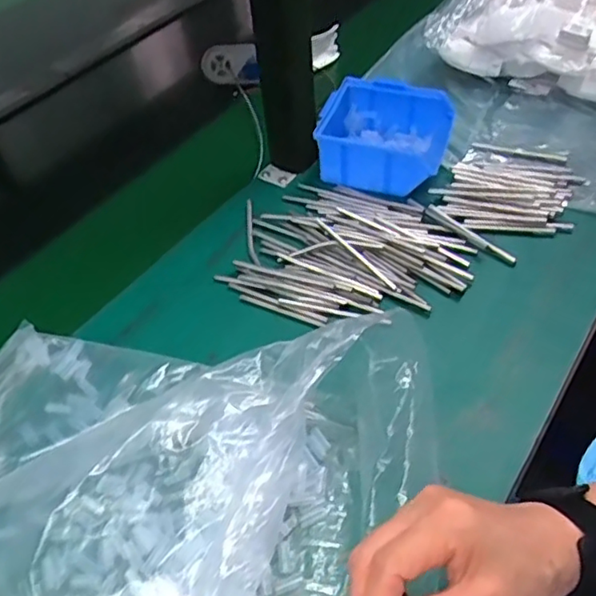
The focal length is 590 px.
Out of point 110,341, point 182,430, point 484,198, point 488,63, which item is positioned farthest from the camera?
point 488,63

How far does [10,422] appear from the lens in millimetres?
488

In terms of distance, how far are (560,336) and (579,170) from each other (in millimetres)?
232

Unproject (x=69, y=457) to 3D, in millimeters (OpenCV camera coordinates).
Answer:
(-174, 121, 456)

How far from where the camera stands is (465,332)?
1.736 ft

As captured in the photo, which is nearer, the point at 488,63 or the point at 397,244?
the point at 397,244

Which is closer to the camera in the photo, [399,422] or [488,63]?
[399,422]

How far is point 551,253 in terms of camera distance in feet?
1.928

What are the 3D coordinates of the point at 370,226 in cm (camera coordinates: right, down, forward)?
(7.4, -7.3, 60.0)

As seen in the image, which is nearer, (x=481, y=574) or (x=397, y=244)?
(x=481, y=574)

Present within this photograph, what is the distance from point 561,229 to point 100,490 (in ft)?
1.605

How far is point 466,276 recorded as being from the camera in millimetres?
563

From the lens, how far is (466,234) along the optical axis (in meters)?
0.596

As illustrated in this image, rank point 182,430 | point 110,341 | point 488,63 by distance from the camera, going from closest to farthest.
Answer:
1. point 182,430
2. point 110,341
3. point 488,63

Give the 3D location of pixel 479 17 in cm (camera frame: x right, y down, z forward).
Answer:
(23.8, -36.7, 76.9)

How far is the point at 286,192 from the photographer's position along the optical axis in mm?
666

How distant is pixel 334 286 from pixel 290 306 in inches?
1.79

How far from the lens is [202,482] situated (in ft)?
1.240

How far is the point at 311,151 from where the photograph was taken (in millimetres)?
661

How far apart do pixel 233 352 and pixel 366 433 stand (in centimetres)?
16.0

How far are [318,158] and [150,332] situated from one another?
0.887 feet

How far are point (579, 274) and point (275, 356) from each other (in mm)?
329

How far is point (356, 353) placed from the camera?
460 millimetres
